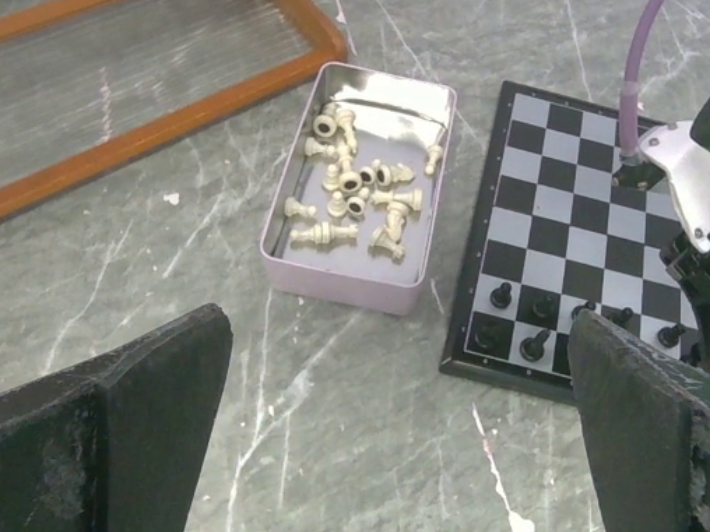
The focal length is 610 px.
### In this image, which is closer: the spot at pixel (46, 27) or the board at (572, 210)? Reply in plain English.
Depth-wise, of the spot at pixel (46, 27) and the board at (572, 210), the nearer is the board at (572, 210).

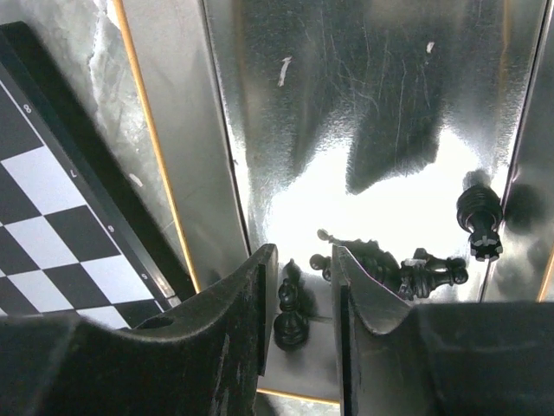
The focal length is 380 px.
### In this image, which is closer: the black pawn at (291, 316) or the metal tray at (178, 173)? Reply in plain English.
Depth-wise, of the black pawn at (291, 316) and the metal tray at (178, 173), the nearer is the metal tray.

